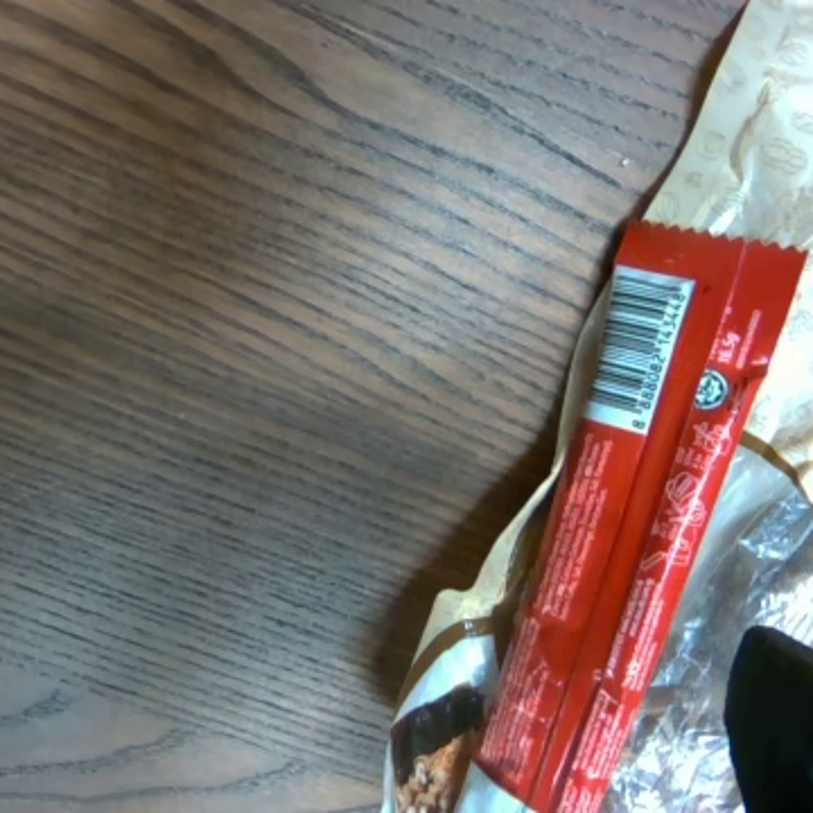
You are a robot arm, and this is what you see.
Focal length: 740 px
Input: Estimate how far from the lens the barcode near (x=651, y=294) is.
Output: 14.9 centimetres
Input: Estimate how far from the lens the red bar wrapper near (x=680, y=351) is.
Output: 14.5 centimetres
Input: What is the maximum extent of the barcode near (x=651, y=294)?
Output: 3.2 centimetres
